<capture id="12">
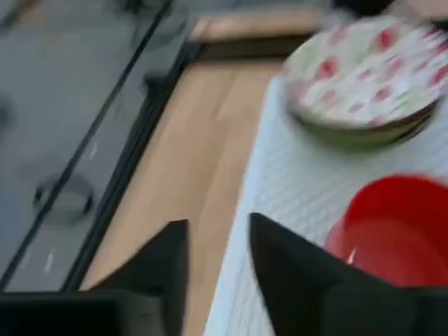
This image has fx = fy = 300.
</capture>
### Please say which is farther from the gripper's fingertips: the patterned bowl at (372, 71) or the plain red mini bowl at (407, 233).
patterned bowl

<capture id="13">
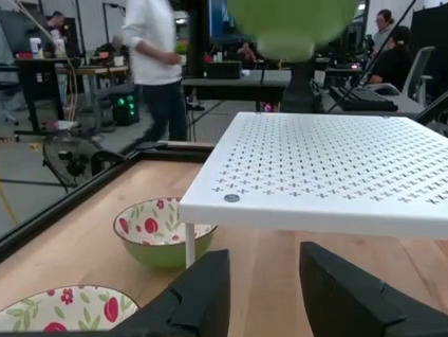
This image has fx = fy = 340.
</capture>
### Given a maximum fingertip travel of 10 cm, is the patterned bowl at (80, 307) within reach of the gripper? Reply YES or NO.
NO

